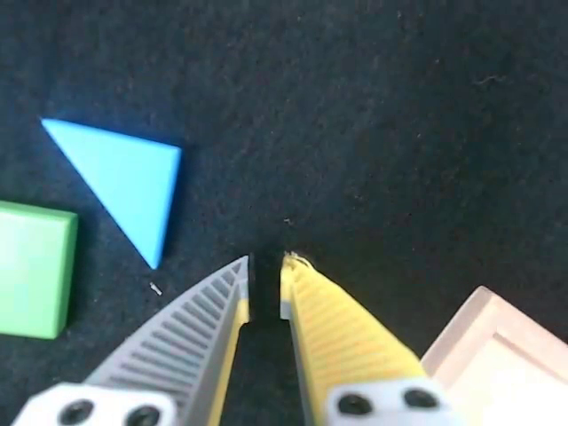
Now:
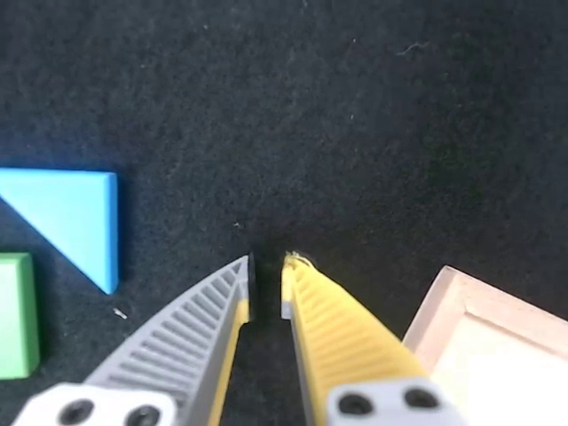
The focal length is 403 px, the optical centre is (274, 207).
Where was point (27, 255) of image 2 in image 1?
[76, 215]
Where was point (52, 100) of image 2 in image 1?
[130, 62]
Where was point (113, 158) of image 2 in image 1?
[180, 133]
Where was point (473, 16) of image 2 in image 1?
[553, 60]
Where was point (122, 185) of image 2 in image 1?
[183, 162]
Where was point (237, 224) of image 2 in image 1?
[287, 221]
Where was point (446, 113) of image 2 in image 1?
[509, 148]
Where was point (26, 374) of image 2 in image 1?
[53, 336]
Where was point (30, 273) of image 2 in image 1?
[75, 234]
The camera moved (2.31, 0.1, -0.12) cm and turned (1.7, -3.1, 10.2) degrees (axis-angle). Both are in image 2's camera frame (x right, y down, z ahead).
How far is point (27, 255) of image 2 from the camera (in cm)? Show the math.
Match in image 1: (76, 215)
Lens distortion: small
With the camera's turn undone = (76, 215) rotated by (-1.7, 3.1, -10.2) degrees = (107, 259)
Shift in x = 107 − 27 = 80 px
Pixels from centre = 107 − 274 = -167 px
Depth = (focal length × move right − pixels from centre × move ahead) / shift = (403 × 2.31 − (-167) × (-0.12)) / 80 = (930.93 − 20.04) / 80 = 910.89 / 80 = 11.4 cm
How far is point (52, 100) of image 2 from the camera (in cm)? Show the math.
Match in image 1: (130, 62)
Lens distortion: small
With the camera's turn undone = (130, 62) rotated by (-1.7, 3.1, -10.2) degrees = (134, 103)
Shift in x = 134 − 52 = 82 px
Pixels from centre = 134 − 274 = -140 px
Depth = (focal length × move right − pixels from centre × move ahead) / shift = (403 × 2.31 − (-140) × (-0.12)) / 82 = (930.93 − 16.8) / 82 = 914.13 / 82 = 11.1 cm
